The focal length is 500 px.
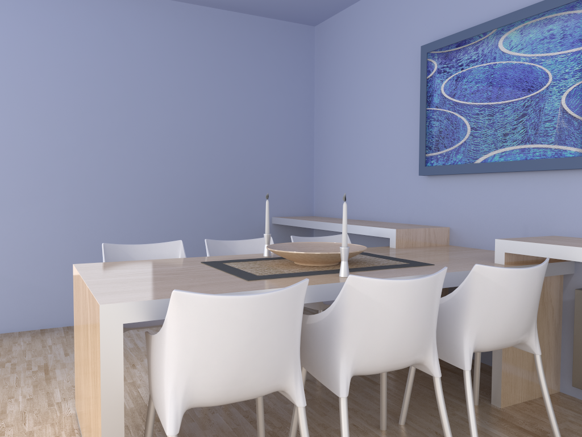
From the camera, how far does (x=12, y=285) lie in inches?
151

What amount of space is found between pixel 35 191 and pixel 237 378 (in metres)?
3.05

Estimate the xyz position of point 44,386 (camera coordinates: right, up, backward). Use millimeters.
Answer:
(-1356, -921, -2775)

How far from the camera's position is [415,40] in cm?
367

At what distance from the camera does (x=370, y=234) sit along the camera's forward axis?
3433 millimetres

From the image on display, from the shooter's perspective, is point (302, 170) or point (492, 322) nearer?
point (492, 322)

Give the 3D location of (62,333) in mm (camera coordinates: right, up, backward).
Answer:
(-1736, -869, -3825)

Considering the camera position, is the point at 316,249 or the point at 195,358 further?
the point at 316,249

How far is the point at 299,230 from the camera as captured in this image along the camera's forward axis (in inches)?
195

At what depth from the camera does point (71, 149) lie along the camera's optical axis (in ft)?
13.0

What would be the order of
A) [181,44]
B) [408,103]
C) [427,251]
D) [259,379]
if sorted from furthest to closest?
[181,44] → [408,103] → [427,251] → [259,379]

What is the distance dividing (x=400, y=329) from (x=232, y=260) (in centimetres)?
105

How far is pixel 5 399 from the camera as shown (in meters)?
2.59

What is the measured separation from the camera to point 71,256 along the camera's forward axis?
4.00m

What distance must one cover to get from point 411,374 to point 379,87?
2497 mm

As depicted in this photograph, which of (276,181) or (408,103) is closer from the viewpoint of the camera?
(408,103)

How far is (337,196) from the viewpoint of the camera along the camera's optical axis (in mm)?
4627

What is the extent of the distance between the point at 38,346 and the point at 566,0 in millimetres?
3839

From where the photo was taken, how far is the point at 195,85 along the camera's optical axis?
14.5 ft

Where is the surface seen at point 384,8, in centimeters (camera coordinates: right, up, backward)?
(74, 165, -398)

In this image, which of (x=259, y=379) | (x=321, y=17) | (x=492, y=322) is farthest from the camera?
(x=321, y=17)

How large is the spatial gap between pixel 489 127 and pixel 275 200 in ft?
7.47

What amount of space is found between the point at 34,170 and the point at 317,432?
2.94m
